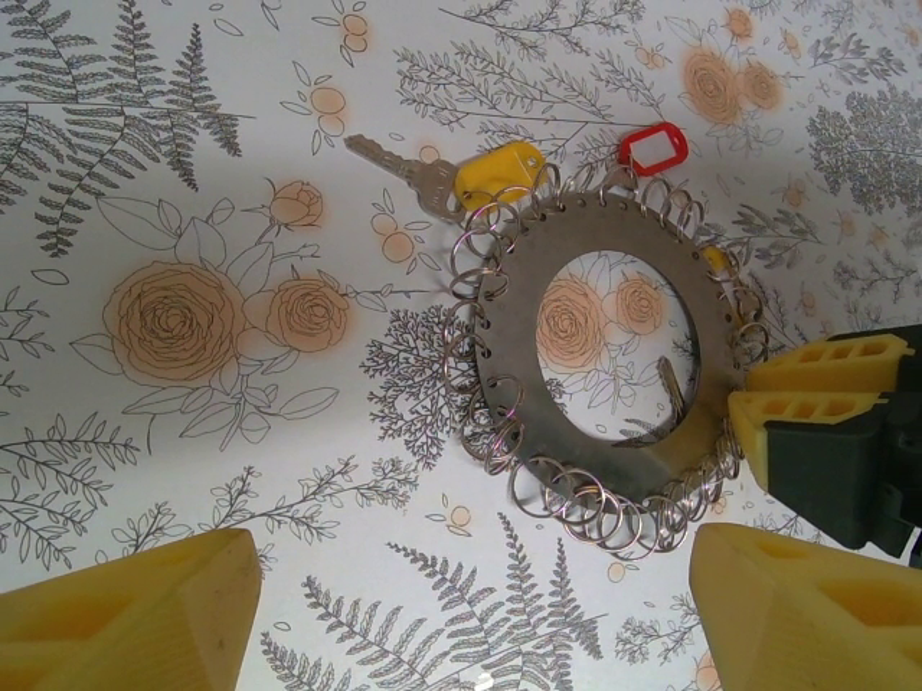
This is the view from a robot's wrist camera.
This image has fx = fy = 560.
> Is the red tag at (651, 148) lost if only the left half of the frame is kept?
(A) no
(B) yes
B
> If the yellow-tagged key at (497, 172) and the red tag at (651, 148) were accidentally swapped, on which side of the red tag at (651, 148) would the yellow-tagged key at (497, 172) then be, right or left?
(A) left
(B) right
B
